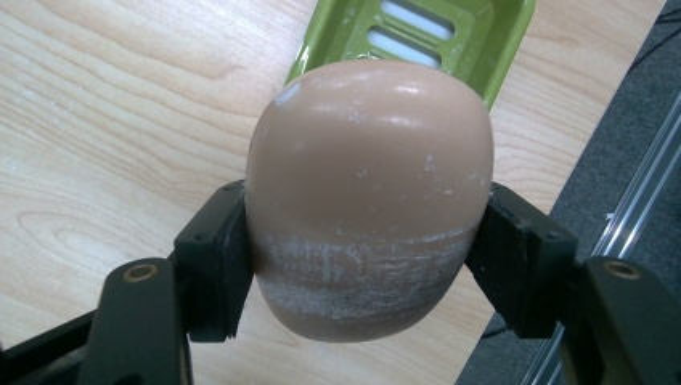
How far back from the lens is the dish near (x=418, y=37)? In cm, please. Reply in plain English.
The dish near (x=418, y=37) lies at roughly 18.5 cm from the camera.

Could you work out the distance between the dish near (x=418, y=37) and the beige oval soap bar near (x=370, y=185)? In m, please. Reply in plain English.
distance from the dish near (x=418, y=37) to the beige oval soap bar near (x=370, y=185) is roughly 0.144 m

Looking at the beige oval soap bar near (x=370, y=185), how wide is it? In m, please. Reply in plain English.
The real width of the beige oval soap bar near (x=370, y=185) is roughly 0.058 m.

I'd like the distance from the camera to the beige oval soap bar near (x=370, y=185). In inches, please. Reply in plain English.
From the viewpoint of this photo, the beige oval soap bar near (x=370, y=185) is 2.9 in away.

